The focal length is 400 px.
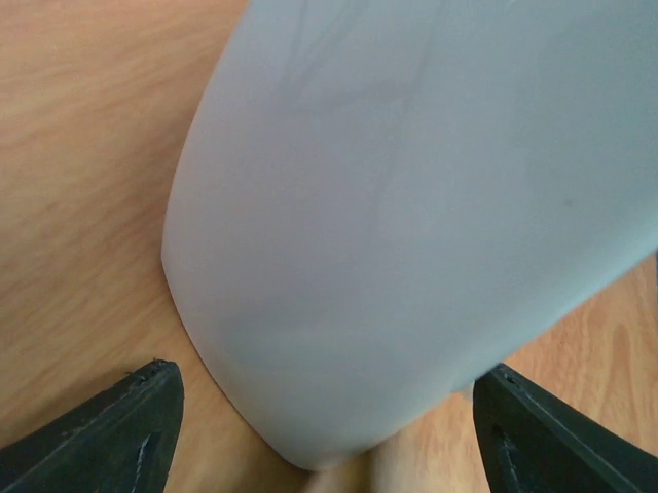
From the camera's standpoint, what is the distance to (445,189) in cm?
6.2

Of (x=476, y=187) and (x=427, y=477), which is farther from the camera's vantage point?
(x=427, y=477)

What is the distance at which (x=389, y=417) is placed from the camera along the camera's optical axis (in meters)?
0.086

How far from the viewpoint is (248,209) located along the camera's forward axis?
8.3 centimetres

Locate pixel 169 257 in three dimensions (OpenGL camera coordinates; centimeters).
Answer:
(-4.2, -0.4, -10.8)

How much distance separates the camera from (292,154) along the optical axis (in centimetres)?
7.5

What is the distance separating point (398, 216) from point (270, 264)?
3.0 centimetres

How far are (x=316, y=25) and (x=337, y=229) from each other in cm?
3.6

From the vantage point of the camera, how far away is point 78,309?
10.6 centimetres

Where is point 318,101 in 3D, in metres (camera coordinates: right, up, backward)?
(-0.001, 0.025, -0.071)

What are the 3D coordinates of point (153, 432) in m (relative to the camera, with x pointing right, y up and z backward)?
(-0.035, -0.039, -0.082)

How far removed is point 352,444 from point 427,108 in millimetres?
76

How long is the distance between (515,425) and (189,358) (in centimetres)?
8.0

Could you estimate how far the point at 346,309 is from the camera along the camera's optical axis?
0.247ft

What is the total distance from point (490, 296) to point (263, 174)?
0.155 feet

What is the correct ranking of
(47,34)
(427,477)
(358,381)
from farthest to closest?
(47,34), (427,477), (358,381)

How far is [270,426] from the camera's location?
0.100m

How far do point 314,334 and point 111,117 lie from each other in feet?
0.389

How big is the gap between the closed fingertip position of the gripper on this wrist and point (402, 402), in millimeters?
20

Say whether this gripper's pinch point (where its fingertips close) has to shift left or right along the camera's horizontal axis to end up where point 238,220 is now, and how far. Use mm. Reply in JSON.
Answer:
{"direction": "left", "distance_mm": 19}

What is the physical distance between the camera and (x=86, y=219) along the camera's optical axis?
12.1 centimetres

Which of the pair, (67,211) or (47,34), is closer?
(67,211)

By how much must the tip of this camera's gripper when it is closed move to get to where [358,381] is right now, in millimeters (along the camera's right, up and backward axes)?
(6, 6, 15)

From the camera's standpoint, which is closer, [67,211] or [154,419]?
[154,419]

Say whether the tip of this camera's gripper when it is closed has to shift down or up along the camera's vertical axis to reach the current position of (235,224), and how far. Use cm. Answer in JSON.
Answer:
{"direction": "up", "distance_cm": 3.8}

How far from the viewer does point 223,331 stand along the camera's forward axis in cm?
9.7

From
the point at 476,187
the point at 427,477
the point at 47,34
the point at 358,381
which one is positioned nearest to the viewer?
the point at 476,187
